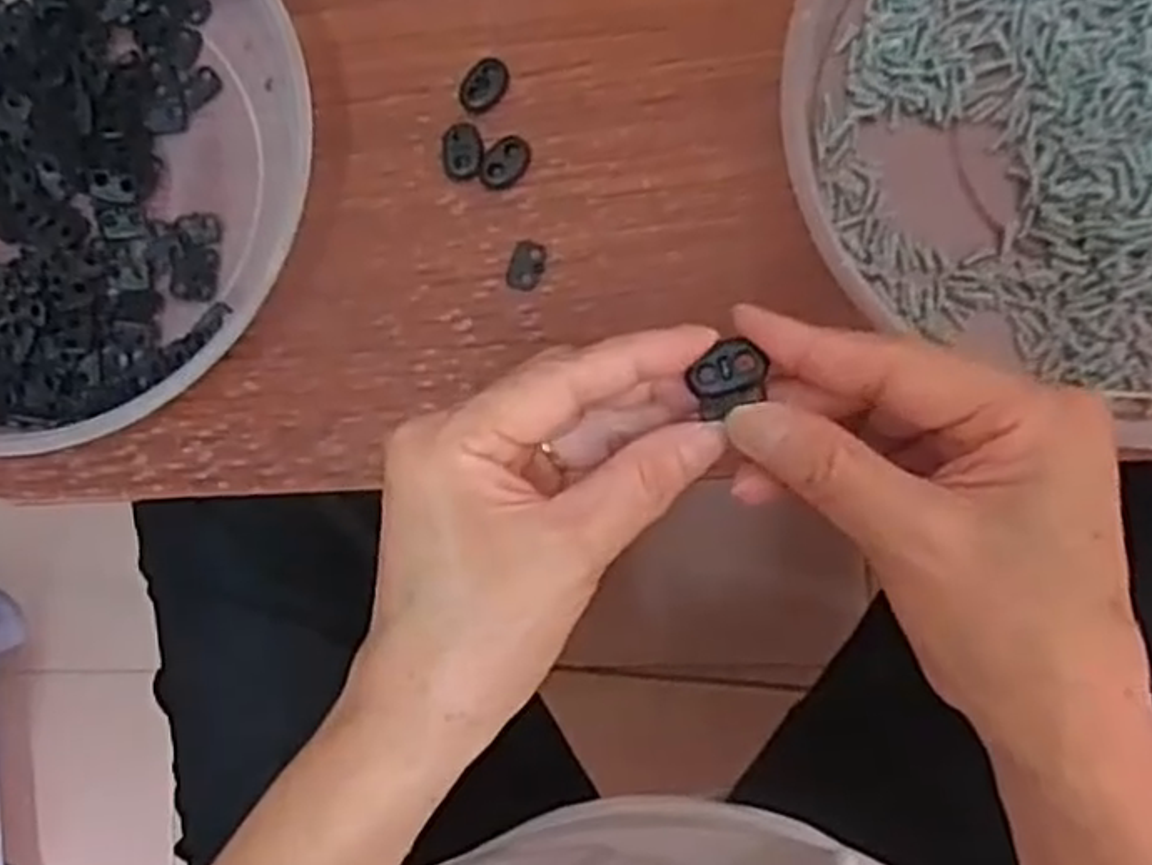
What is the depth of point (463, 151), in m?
0.418
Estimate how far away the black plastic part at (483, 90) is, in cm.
42.3
